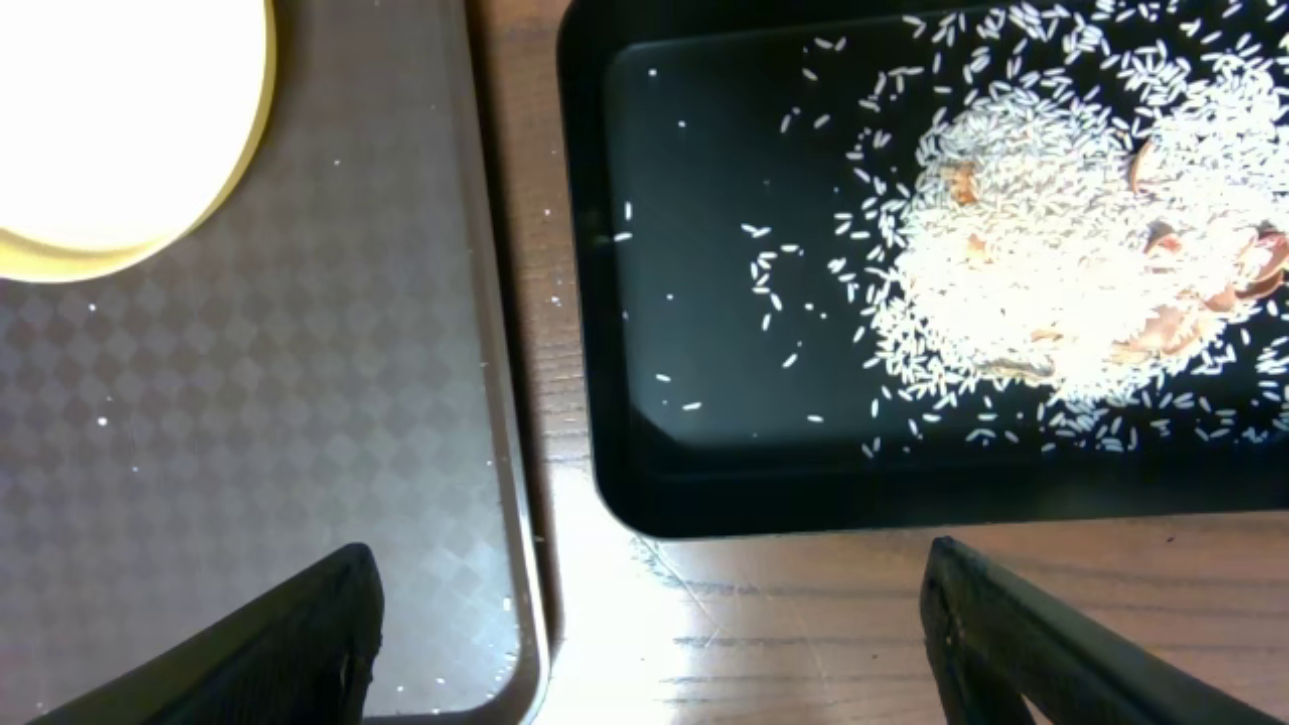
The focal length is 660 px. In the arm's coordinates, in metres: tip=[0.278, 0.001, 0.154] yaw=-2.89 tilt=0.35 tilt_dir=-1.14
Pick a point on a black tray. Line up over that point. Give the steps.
Black tray: at (728, 470)
Going straight down, the gripper lands at: (667, 413)
Gap right in the picture ≈ 0.024 m
Gap up in the picture ≈ -0.023 m
Picture right, in the arm's axes = (cos(yaw), sin(yaw)) = (cos(-2.89), sin(-2.89)) = (-0.969, -0.249)
Picture up, in the arm's axes = (-sin(yaw), cos(yaw)) = (0.249, -0.969)
Move = gap right * picture right + gap up * picture up = 0.024 * (-0.969, -0.249) + (-0.023) * (0.249, -0.969) = (-0.029, 0.016) m
Target = tip + move = (0.278, 0.001) + (-0.029, 0.016) = (0.249, 0.017) m
Distance to move = sqrt((-0.029)^2 + 0.016^2) = 0.033 m
Lined up before moving (within 0.02 m)? 0.033 >= 0.02, so no
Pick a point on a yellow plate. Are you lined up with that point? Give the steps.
Yellow plate: at (135, 77)
Going straight down, the gripper lands at: (667, 413)
Gap right in the picture ≈ -0.211 m
Gap up in the picture ≈ 0.130 m
Picture right, in the arm's axes = (cos(yaw), sin(yaw)) = (cos(-2.89), sin(-2.89)) = (-0.969, -0.249)
Picture up, in the arm's axes = (-sin(yaw), cos(yaw)) = (0.249, -0.969)
Move = gap right * picture right + gap up * picture up = -0.211 * (-0.969, -0.249) + 0.130 * (0.249, -0.969) = (0.237, -0.073) m
Target = tip + move = (0.278, 0.001) + (0.237, -0.073) = (0.515, -0.072) m
Distance to move = sqrt(0.237^2 + (-0.073)^2) = 0.248 m
Lined up (within 0.02 m)? 0.248 >= 0.02, so no
